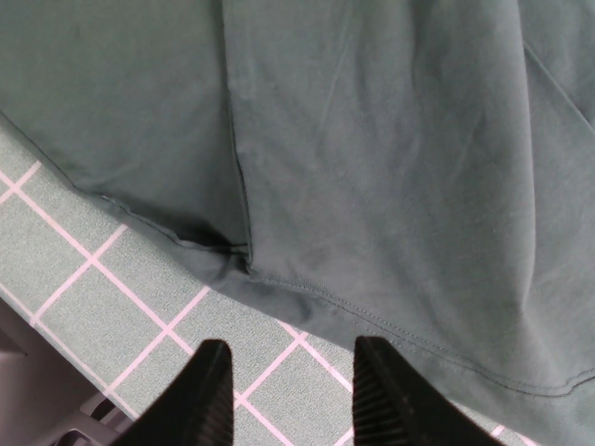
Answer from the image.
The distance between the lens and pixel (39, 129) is 25.4 cm.
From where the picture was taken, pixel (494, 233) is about 25.7 cm away.
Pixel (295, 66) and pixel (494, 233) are 11.6 cm apart.
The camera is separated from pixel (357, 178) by 25.7 cm.
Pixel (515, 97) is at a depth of 24.4 cm.
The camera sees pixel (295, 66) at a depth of 25.2 cm.
